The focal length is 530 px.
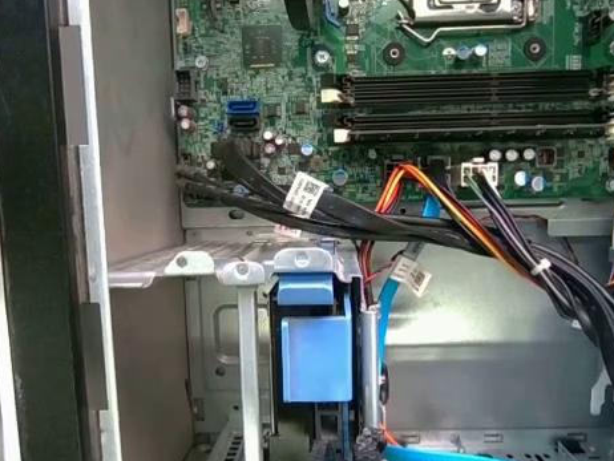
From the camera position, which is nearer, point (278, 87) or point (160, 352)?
point (160, 352)

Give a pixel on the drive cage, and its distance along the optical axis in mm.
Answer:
[237, 271], 156 mm

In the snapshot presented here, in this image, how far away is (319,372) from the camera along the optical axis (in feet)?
0.517

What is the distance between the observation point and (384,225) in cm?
22.7

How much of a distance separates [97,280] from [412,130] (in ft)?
0.597

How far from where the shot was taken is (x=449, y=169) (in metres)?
0.279

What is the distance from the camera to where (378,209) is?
0.252 metres

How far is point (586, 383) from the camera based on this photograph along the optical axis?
310 mm

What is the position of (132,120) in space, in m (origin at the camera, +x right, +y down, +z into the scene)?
(-0.078, -0.049, 0.237)

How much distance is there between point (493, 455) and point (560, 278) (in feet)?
0.421

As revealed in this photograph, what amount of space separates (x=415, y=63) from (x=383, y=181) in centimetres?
6.6

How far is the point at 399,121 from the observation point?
0.279 metres

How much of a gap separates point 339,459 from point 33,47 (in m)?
0.146

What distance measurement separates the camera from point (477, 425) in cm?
31.5

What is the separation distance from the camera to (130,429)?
21.5cm

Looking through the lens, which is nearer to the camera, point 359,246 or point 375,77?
point 359,246

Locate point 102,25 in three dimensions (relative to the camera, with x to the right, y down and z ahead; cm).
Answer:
(-8.1, -8.1, 21.2)

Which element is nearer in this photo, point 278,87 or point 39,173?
point 39,173

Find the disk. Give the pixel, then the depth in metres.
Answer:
[318,356], 0.157 metres
